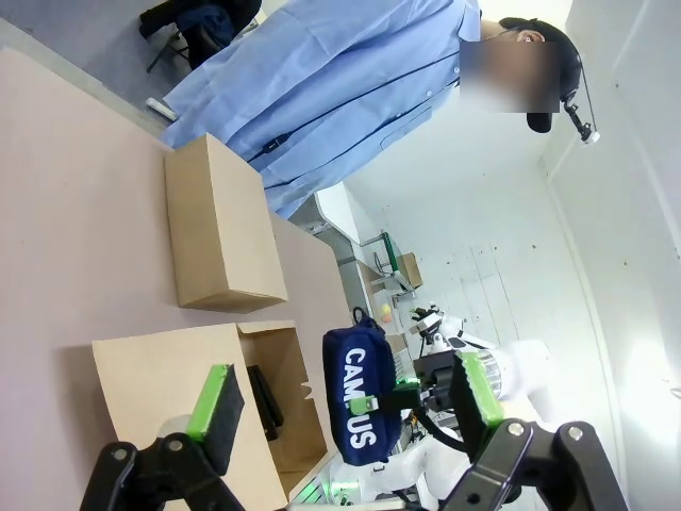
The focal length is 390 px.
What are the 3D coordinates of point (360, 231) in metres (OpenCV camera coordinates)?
(0.116, -0.173, 2.241)

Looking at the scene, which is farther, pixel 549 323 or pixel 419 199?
pixel 419 199

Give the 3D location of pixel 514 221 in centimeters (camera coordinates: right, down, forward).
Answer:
(168.0, -37.8, 345.9)

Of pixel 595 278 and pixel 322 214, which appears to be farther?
pixel 595 278

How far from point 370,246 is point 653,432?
288.9cm

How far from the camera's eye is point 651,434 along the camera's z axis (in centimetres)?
224.8

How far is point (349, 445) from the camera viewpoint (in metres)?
0.513

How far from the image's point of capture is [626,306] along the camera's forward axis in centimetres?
255.3

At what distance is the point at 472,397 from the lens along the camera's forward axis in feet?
0.364

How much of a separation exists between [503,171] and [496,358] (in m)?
3.433

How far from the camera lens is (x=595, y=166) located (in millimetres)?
2562

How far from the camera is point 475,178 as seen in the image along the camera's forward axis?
3.546m

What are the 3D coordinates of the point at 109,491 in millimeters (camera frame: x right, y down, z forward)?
(-54, 54, 67)

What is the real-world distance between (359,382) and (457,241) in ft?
10.631

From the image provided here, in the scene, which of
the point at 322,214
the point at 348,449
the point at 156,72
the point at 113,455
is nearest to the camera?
the point at 113,455

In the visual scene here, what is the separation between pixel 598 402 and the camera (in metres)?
2.868

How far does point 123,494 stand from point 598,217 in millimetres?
3496

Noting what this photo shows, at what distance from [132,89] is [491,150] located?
9.423 feet

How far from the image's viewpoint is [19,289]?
0.260m

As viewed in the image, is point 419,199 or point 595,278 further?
point 419,199

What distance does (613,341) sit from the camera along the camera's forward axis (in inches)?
111.48

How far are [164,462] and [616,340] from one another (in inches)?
147.33

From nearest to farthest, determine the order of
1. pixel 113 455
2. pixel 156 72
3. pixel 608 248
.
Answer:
pixel 113 455 → pixel 156 72 → pixel 608 248
